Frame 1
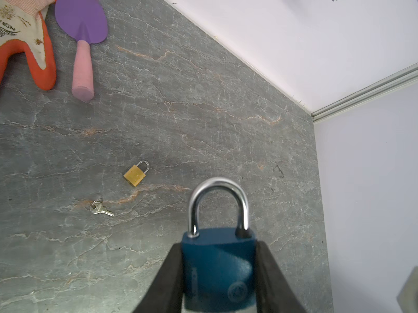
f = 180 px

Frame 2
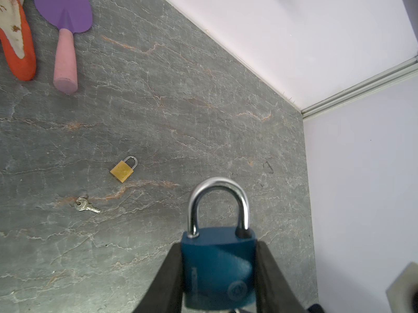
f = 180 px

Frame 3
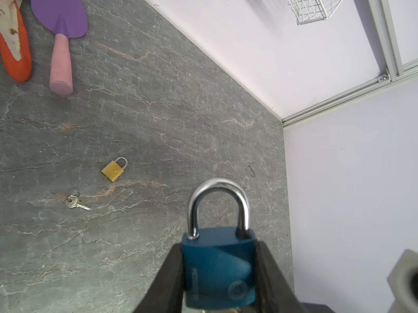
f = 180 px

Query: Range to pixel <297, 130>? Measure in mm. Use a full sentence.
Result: From where the picture was taken, pixel <297, 130> is about 777 mm away.
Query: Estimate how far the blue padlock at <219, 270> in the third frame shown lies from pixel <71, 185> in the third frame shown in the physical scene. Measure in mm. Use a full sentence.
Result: The estimated distance from the blue padlock at <219, 270> in the third frame shown to pixel <71, 185> in the third frame shown is 280 mm.
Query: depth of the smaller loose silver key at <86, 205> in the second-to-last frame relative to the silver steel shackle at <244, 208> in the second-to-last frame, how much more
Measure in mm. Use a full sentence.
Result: Measured from the camera, the smaller loose silver key at <86, 205> in the second-to-last frame sits behind the silver steel shackle at <244, 208> in the second-to-last frame by 164 mm.
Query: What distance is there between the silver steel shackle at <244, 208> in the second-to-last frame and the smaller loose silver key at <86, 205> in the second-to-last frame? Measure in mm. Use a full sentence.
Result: The distance from the silver steel shackle at <244, 208> in the second-to-last frame to the smaller loose silver key at <86, 205> in the second-to-last frame is 254 mm.
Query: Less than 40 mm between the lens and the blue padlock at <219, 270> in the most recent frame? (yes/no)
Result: No.
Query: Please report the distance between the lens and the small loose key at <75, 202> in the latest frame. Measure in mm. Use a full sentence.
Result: The picture puts the small loose key at <75, 202> in the latest frame at a depth of 264 mm.
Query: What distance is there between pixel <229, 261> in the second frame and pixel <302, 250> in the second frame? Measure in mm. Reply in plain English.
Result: Straight-line distance, pixel <229, 261> in the second frame to pixel <302, 250> in the second frame: 572 mm.
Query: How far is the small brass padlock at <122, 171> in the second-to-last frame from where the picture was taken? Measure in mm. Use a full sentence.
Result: Relative to the camera, the small brass padlock at <122, 171> in the second-to-last frame sits at a depth of 282 mm.
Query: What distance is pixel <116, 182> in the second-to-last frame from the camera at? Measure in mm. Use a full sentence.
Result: Pixel <116, 182> in the second-to-last frame sits 284 mm from the camera.
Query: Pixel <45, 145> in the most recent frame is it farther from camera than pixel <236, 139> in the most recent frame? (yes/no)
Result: No.
